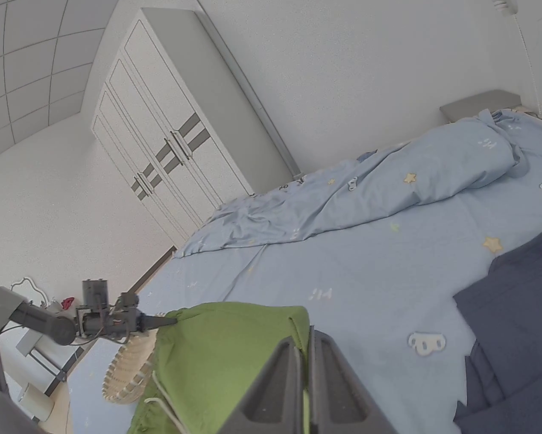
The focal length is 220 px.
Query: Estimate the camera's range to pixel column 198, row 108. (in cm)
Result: I'd say 127.0 centimetres.
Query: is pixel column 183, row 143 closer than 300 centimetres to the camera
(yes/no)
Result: Yes.
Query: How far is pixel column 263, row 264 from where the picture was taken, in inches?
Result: It's 25.9 inches away.
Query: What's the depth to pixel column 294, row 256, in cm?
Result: 60.1 centimetres, roughly.
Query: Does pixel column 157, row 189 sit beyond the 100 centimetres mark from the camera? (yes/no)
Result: Yes.
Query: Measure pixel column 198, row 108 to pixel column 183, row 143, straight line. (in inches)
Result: 12.5 inches or so.
